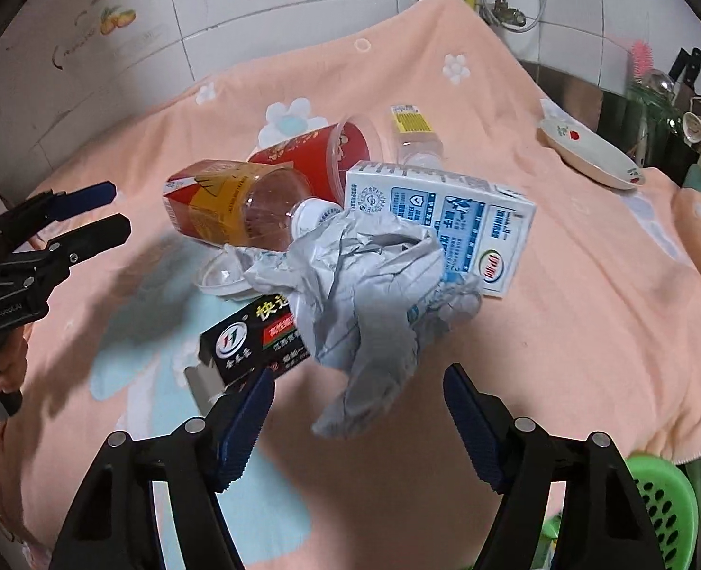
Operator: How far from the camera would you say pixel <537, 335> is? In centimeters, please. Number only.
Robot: 15.0
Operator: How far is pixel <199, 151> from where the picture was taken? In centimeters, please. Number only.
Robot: 34.7
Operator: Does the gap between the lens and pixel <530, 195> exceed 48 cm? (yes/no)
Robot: No.
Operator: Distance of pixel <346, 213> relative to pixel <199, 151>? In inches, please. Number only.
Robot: 13.1
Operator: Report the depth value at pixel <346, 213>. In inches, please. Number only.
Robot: 5.8
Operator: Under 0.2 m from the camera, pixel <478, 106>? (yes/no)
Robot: No.
